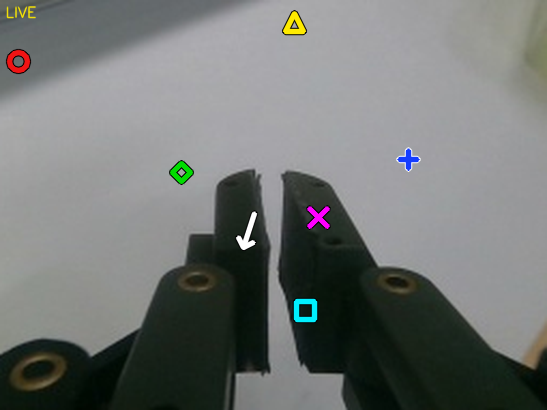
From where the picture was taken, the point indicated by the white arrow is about 3.4 inches away.
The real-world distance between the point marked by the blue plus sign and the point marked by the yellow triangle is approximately 4.0 inches.
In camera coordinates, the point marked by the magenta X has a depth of 3.7 inches.
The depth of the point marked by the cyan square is 3.4 inches.
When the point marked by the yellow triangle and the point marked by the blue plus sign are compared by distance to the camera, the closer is the point marked by the blue plus sign.
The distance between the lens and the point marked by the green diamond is 7.3 inches.
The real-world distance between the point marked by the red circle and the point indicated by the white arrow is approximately 6.6 inches.
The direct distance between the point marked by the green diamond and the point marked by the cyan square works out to 4.4 inches.
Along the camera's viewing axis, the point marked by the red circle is 7.7 inches out.
